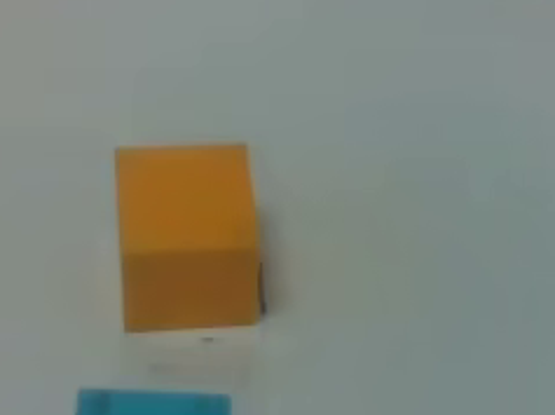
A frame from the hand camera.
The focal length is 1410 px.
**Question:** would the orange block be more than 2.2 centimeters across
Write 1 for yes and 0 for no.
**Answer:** 1

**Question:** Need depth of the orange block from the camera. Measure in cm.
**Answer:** 40.6 centimeters

